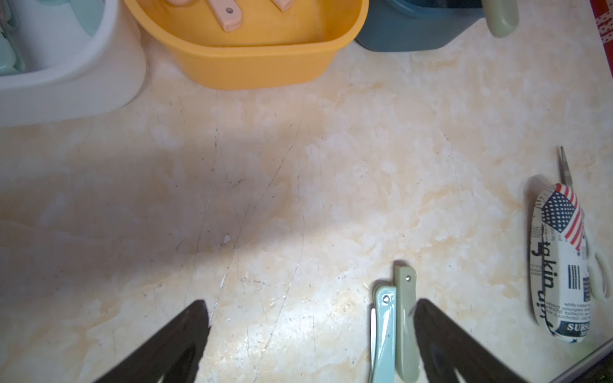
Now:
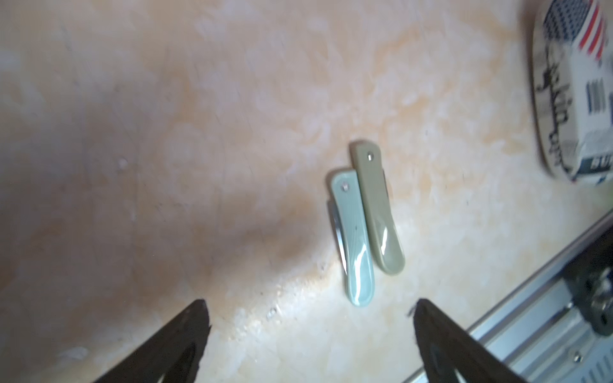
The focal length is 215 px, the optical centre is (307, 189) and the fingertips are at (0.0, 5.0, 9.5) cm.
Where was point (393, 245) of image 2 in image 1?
[413, 358]
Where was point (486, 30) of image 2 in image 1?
[501, 198]
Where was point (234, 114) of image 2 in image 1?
[316, 219]
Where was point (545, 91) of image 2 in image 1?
[538, 256]
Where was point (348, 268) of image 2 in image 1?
[375, 367]
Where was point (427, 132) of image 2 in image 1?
[450, 265]
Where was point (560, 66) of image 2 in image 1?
[550, 245]
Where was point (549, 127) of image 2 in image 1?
[538, 285]
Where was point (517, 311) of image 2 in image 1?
out of view
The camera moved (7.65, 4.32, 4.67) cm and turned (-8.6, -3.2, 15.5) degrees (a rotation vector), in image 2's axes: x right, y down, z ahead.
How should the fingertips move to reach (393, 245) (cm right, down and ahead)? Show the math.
Same point in image 1: (413, 358)
Lens distortion: small
Corrected for the turn = (413, 358) rotated by (8.6, 3.2, -15.5) degrees = (453, 283)
Parallax in x = 453 − 393 = 60 px
Pixels from centre = 453 − 307 = 146 px
Depth = (focal length × move right − pixels from centre × move ahead) / parallax = (215 × 7.65 − 146 × 4.67) / 60 = (1644.75 − 681.82) / 60 = 962.93 / 60 = 16.0 cm
Right of the camera ≈ 6.3 cm
Down from the camera ≈ 4.0 cm
Offset = (right, down, depth) − fingertips = (6.3, 4.0, 16.0) − (0.0, 5.0, 9.5) = (6.3, -1.0, 6.5) cm
Between the fingers? no
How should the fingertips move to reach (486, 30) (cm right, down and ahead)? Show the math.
Same point in image 1: (501, 198)
Lens distortion: small, but non-square pixels can throw off triangulation
Estimated depth ≈ 19.7 cm
Right of the camera ≈ 16.5 cm
Down from the camera ≈ -13.7 cm
Offset = (right, down, depth) − fingertips = (16.5, -13.7, 19.7) − (0.0, 5.0, 9.5) = (16.5, -18.7, 10.2) cm
Between the fingers? no
